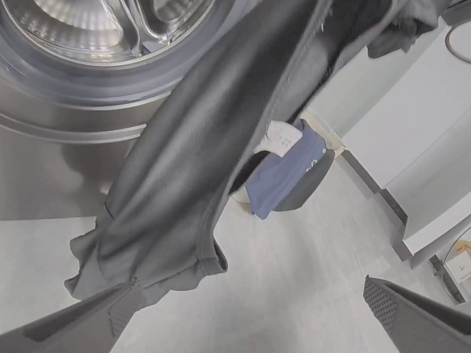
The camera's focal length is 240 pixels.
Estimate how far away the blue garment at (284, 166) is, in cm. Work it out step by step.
Actual size ≈ 28.0 cm
Endpoints: (250, 205), (315, 133)
Apparent size = sqrt((315 - 250)^2 + (205 - 133)^2) = 97 px
Distance = focal length * actual size / apparent size = 240 * 28.0 / 97 = 69.3 cm
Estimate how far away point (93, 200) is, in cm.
40.3
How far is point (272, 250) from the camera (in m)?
0.762
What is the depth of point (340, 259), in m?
0.976
